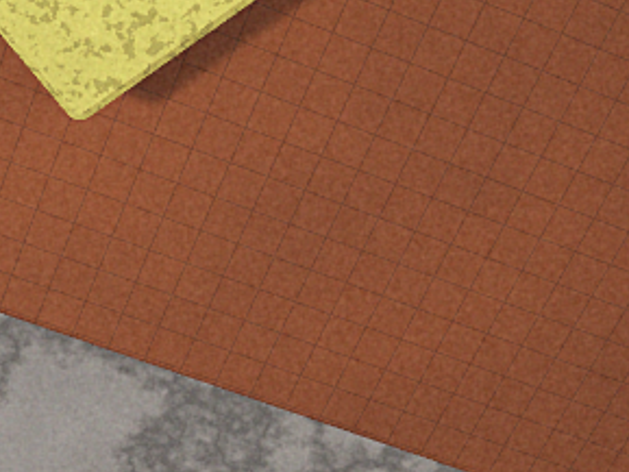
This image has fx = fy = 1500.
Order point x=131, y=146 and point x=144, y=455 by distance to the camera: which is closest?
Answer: Point x=131, y=146 is closest.
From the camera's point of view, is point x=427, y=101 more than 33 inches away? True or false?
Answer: false
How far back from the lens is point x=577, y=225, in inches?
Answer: That's 14.1 inches.
